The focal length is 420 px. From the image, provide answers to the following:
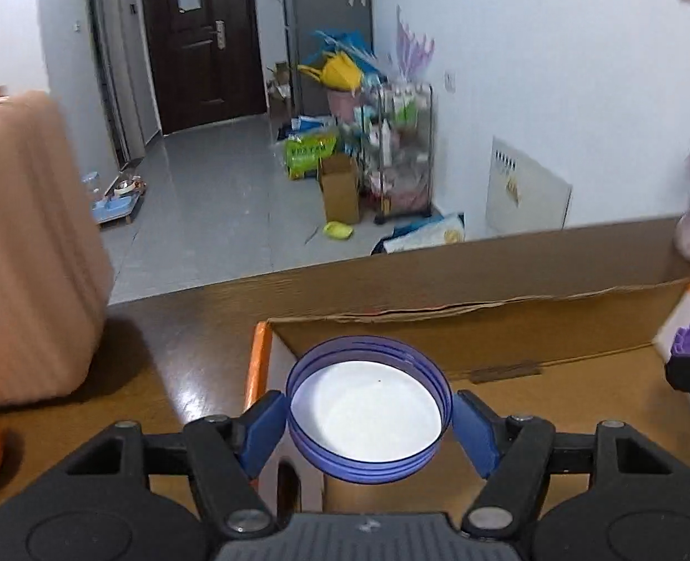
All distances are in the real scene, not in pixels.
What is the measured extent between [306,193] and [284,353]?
2.253 metres

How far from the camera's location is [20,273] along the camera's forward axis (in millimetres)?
213

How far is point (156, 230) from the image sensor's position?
2.252 meters

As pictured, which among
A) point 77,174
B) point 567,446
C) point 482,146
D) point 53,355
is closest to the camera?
point 567,446

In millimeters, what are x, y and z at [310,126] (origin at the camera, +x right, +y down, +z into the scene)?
(-235, -1010, 2601)

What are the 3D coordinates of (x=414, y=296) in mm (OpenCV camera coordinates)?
(63, 14, 371)

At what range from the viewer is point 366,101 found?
1938mm

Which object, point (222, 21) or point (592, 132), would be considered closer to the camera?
point (592, 132)

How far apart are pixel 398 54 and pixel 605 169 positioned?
62.61 inches

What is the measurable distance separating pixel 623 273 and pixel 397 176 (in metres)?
1.647

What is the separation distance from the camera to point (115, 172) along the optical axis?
284.1 cm

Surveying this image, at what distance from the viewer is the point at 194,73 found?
380.6cm

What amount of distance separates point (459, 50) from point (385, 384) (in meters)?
1.615

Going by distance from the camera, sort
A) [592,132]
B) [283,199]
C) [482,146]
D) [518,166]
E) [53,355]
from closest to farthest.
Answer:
[53,355] < [592,132] < [518,166] < [482,146] < [283,199]

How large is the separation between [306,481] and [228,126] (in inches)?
169.43

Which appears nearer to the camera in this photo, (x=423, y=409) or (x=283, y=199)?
(x=423, y=409)

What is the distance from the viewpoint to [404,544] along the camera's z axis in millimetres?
51

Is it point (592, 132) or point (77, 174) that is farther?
point (592, 132)

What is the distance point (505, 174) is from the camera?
1252 millimetres

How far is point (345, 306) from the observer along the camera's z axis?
369mm

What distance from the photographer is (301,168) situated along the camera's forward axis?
2517mm

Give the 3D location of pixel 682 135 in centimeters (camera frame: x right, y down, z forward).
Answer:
(64.2, -29.0, 56.5)

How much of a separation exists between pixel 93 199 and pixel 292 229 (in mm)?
1415
